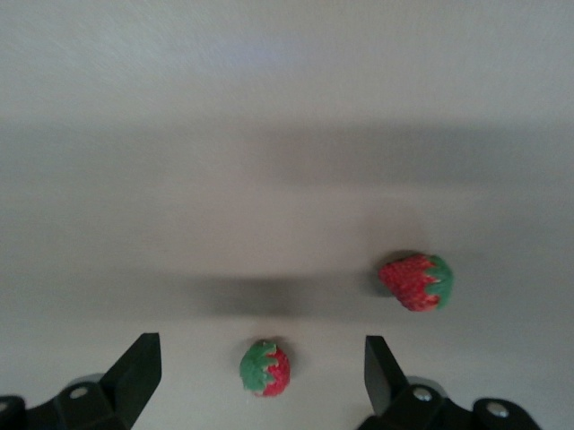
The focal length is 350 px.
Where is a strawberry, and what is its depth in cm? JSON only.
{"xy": [419, 279], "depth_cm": 17.8}
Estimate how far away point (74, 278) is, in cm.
20.9
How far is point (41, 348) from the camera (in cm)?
22.8
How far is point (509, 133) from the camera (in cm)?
17.4
